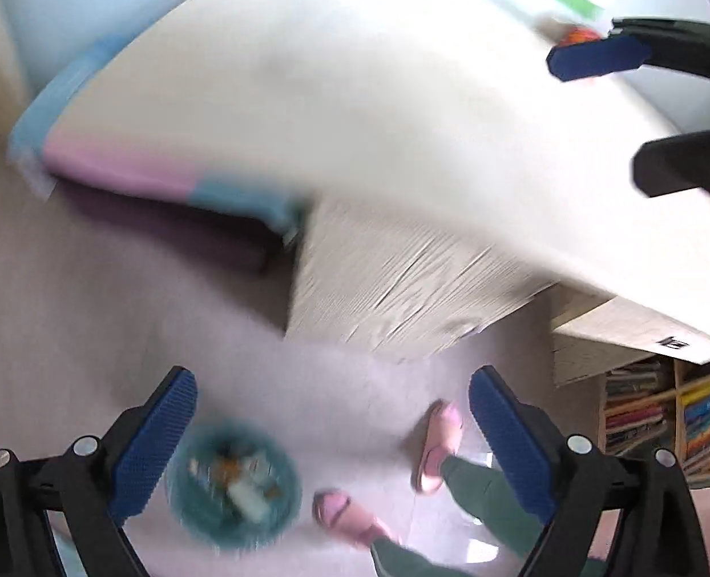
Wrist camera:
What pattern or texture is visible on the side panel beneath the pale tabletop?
The panel has a streaked wood-grain pattern.
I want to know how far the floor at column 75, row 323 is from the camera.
74.5 centimeters.
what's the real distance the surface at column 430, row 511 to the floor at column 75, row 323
111.3 centimeters.
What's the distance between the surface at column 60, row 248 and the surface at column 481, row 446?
142.2 centimeters.
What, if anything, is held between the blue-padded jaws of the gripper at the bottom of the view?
Nothing
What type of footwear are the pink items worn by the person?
Slippers
